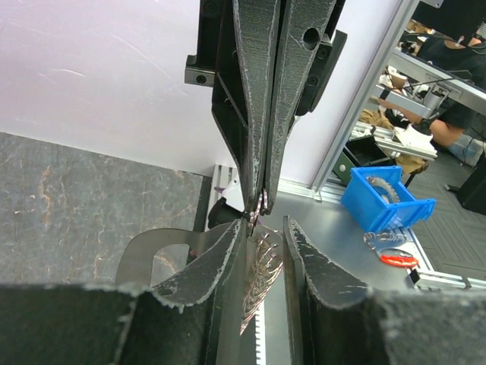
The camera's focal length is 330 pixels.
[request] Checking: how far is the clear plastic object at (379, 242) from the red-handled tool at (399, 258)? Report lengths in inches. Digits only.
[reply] 2.4
